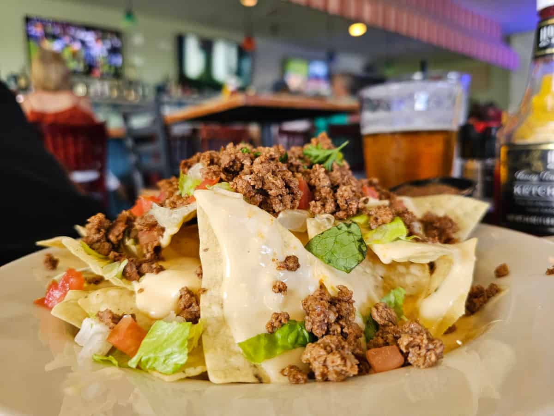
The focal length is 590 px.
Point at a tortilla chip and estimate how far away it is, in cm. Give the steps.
Pixel: (252, 282)
Opposite edges: (237, 199), (282, 380)
Size in pixels = sqrt((282 - 237)^2 + (380 - 199)^2) = 187 px
Real size: about 8.0 cm
Depth = focal length * real size / size in pixels = 590 * 8.0 / 187 = 25.2 cm
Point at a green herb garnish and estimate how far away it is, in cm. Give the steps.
Pixel: (340, 246)
Opposite edges: (305, 246), (366, 247)
Size in pixels = sqrt((366 - 305)^2 + (247 - 246)^2) = 61 px
Real size: about 2.7 cm
Depth = focal length * real size / size in pixels = 590 * 2.7 / 61 = 26.1 cm
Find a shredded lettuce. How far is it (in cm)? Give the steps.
Pixel: (276, 341)
Opposite edges: (243, 352), (310, 332)
Size in pixels = sqrt((310 - 243)^2 + (352 - 332)^2) = 70 px
Real size: about 2.9 cm
Depth = focal length * real size / size in pixels = 590 * 2.9 / 70 = 24.4 cm
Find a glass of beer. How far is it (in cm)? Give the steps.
Pixel: (410, 129)
Opposite edges: (374, 177), (446, 81)
Size in pixels = sqrt((446 - 374)^2 + (177 - 81)^2) = 120 px
Real size: about 9.0 cm
Depth = focal length * real size / size in pixels = 590 * 9.0 / 120 = 44.2 cm
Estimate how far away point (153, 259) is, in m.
0.285
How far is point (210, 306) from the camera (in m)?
0.252
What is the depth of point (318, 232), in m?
0.273
